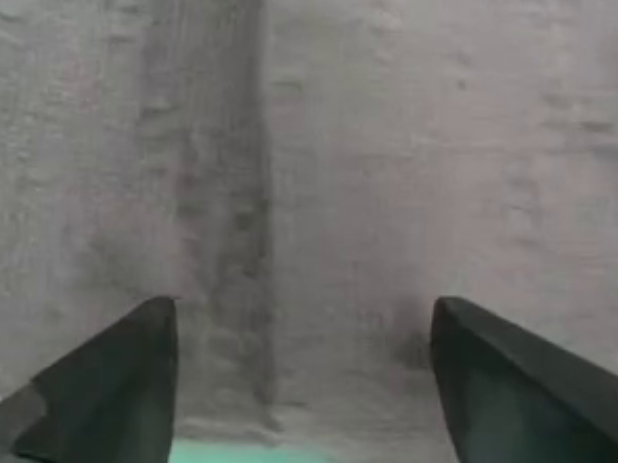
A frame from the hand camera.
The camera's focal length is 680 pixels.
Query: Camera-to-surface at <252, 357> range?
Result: 0.113 meters
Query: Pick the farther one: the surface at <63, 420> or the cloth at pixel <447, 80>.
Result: the cloth at pixel <447, 80>
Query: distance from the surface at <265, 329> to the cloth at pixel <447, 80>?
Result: 0.056 meters
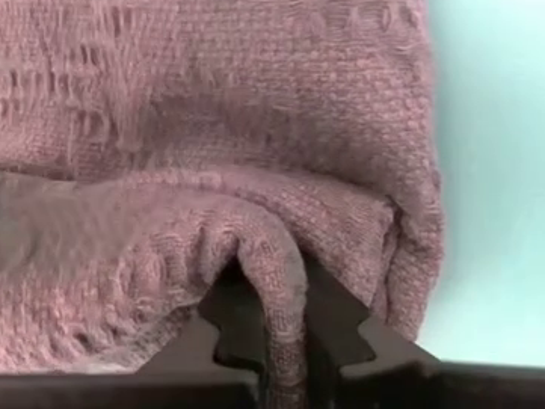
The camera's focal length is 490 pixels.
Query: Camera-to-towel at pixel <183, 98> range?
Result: 0.133 meters
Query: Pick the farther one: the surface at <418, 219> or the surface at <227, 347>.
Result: the surface at <418, 219>
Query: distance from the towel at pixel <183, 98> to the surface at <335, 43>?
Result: 0.043 meters
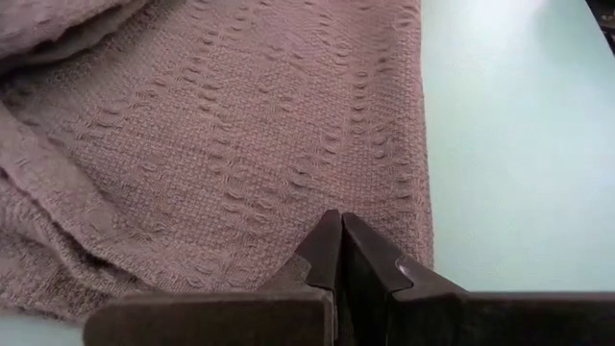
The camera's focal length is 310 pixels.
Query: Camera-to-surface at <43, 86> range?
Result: 0.127 meters
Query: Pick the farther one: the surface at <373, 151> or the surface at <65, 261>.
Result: the surface at <373, 151>
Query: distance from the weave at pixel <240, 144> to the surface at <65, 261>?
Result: 0.069 meters
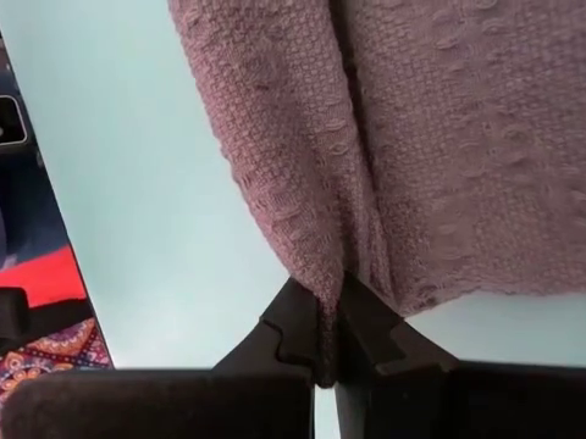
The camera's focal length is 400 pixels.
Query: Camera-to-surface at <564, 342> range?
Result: 0.124 meters
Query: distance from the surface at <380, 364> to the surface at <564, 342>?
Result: 0.095 meters
